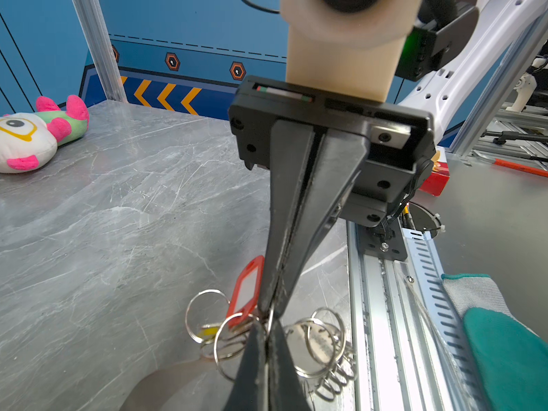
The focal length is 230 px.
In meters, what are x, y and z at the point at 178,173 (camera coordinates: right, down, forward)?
(-0.189, -0.060, 0.445)

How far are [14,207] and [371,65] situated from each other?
511mm

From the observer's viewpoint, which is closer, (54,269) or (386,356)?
(386,356)

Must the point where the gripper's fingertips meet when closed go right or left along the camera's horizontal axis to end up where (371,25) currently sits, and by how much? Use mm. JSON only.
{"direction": "right", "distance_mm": 31}

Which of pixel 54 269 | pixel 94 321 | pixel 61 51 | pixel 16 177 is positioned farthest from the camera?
pixel 61 51

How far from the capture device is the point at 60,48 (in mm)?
562

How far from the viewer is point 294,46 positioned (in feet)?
0.337

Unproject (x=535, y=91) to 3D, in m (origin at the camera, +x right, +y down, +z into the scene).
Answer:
(1.032, -0.421, 0.938)

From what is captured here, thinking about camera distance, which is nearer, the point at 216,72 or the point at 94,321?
the point at 94,321

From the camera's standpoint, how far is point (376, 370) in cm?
24.5

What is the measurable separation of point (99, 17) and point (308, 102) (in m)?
0.813

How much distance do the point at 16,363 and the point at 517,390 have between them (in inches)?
18.66

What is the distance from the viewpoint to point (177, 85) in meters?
0.679

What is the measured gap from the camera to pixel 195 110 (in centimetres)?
71.5

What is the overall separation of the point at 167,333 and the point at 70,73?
727 millimetres

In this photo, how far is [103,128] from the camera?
54.4cm

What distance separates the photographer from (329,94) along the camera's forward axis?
116 mm

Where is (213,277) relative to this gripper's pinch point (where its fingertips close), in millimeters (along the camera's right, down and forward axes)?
(-75, 38, 202)

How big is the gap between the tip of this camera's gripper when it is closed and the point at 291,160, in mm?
70

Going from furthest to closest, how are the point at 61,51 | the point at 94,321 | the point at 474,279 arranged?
the point at 61,51 > the point at 474,279 > the point at 94,321

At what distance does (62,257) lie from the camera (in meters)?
0.294

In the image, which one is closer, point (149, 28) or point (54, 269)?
point (54, 269)

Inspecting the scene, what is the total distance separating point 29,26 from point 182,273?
0.659 m

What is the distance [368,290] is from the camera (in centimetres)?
30.9

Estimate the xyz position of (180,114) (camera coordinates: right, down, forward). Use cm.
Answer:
(-26.5, -24.0, 63.7)

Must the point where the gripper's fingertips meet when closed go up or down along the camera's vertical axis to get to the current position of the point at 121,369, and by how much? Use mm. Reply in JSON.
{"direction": "down", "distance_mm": 98}

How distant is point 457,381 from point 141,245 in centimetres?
39.5
